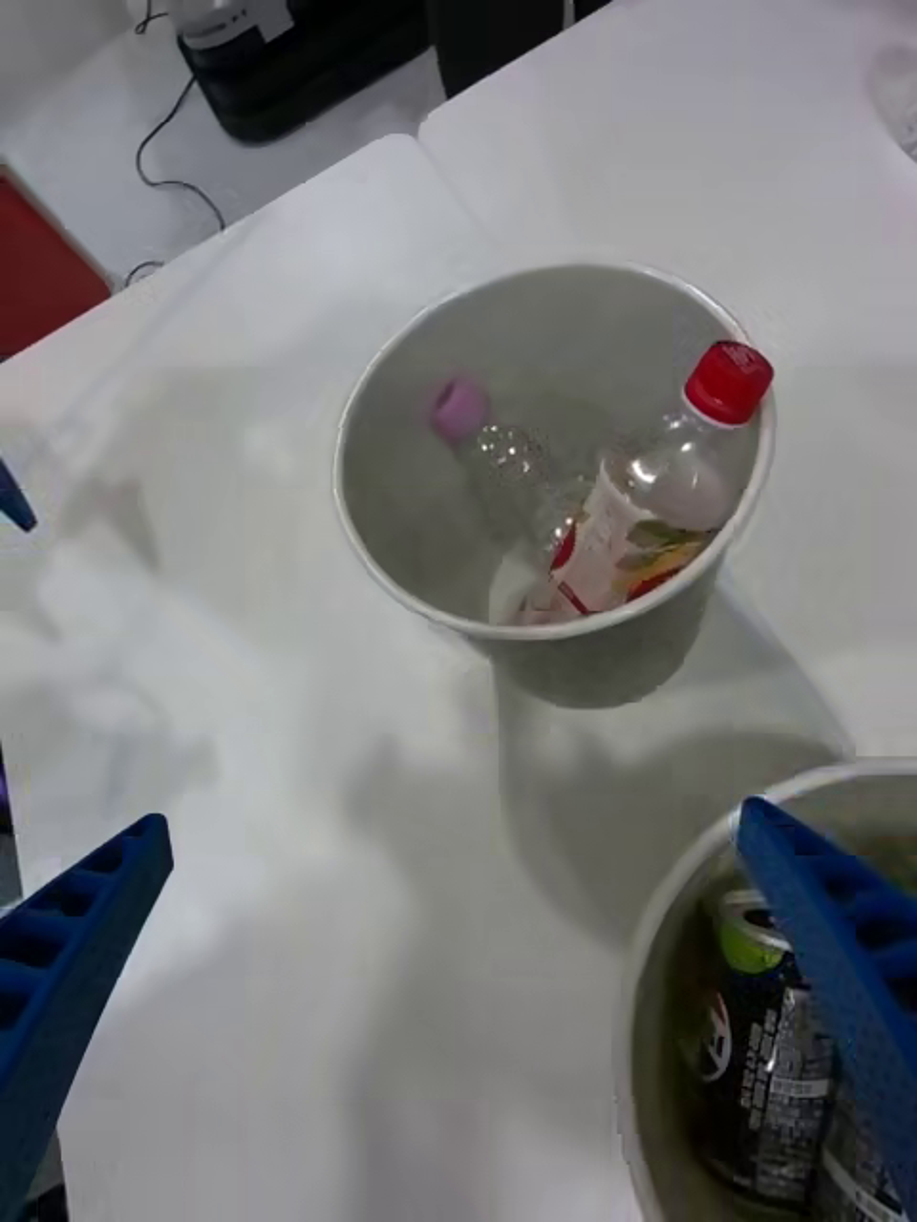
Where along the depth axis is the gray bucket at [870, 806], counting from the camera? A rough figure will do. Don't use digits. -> thirty-two centimetres
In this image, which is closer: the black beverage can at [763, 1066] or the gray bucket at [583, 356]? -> the black beverage can
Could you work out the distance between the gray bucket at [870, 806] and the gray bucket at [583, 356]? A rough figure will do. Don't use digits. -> twenty-eight centimetres
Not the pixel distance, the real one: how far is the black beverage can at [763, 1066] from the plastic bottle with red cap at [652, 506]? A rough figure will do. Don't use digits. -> twenty-three centimetres
